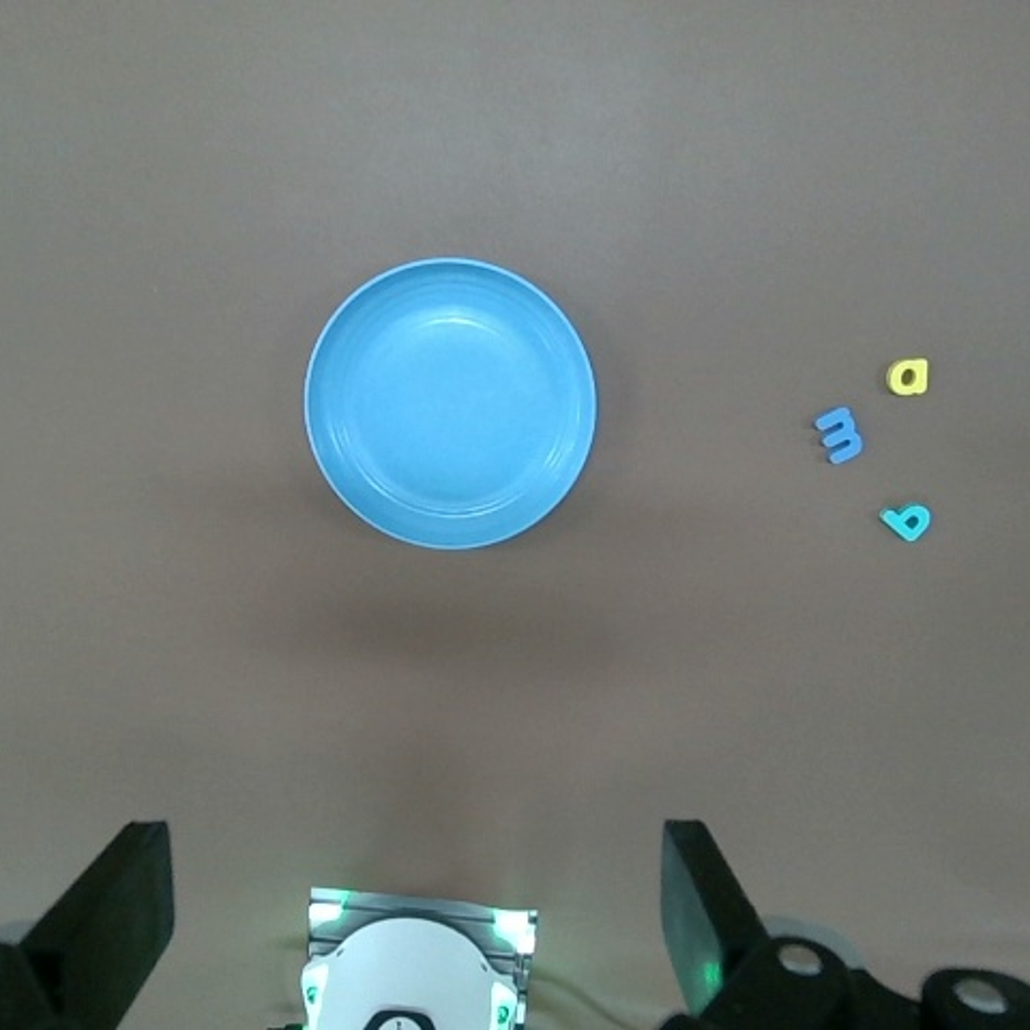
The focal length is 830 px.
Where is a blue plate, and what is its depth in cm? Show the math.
Location: (449, 391)
Opposite edges: (347, 300), (553, 507)
Size in pixels = sqrt((553 - 347)^2 + (507 - 300)^2) = 292 px
True size: about 19.8 cm
Depth = focal length * true size / size in pixels = 830 * 19.8 / 292 = 56.3 cm
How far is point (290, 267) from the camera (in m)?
0.566
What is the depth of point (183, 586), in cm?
63.4
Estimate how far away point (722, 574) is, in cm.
61.8
